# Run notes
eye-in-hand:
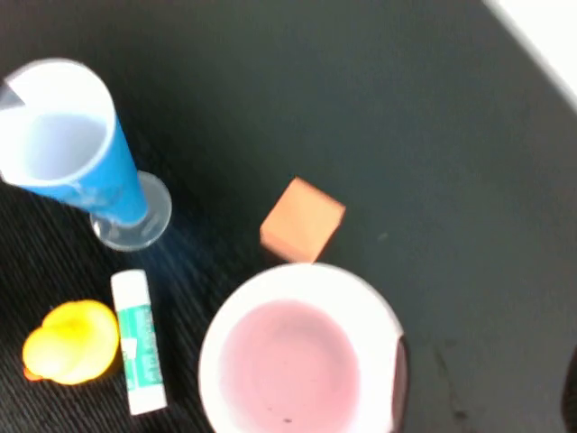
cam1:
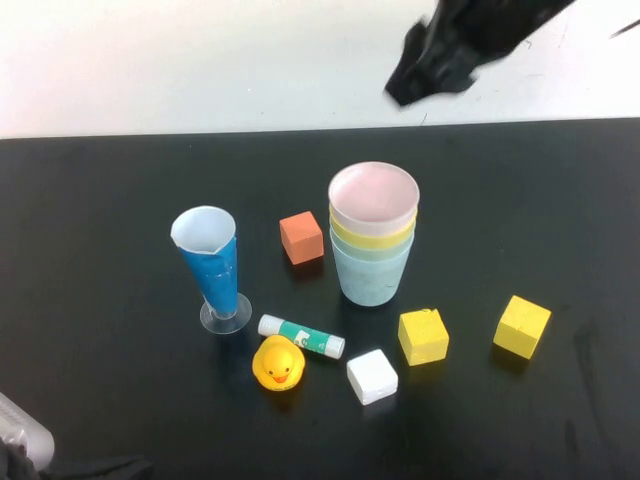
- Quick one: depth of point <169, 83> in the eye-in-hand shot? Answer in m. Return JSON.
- {"estimate_m": 0.387}
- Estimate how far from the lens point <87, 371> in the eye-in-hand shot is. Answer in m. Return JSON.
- {"estimate_m": 0.326}
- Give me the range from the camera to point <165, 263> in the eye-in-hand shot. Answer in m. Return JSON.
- {"estimate_m": 0.354}
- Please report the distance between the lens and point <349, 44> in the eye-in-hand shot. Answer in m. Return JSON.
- {"estimate_m": 0.395}
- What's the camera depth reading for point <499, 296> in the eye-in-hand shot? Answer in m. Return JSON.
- {"estimate_m": 0.350}
